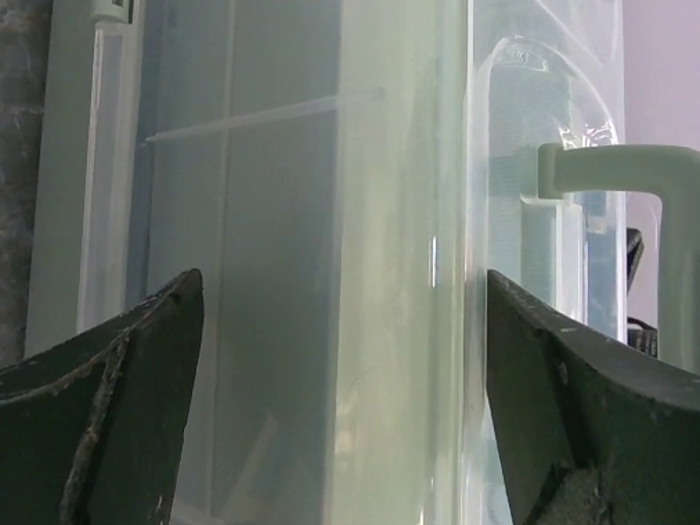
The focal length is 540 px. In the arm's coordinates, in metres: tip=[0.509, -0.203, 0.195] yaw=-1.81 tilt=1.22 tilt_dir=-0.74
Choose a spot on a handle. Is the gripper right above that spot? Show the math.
Handle: at (699, 248)
Spot straight below the gripper: (342, 286)
Offset right in the picture ≈ 0.059 m
Offset up in the picture ≈ 0.009 m
Picture right, in the arm's axes = (cos(yaw), sin(yaw)) = (cos(-1.81), sin(-1.81)) = (-0.237, -0.972)
Picture up, in the arm's axes = (-sin(yaw), cos(yaw)) = (0.972, -0.237)
Move = offset right · picture right + offset up · picture up = 0.059 · (-0.237, -0.972) + 0.009 · (0.972, -0.237) = (-0.005, -0.059) m
Goal = tip + move = (0.509, -0.203) + (-0.005, -0.059) = (0.504, -0.262) m
Distance to move = √((-0.005)² + (-0.059)²) = 0.059 m
Lined up (within 0.02 m)? 0.059 ≥ 0.02, so no
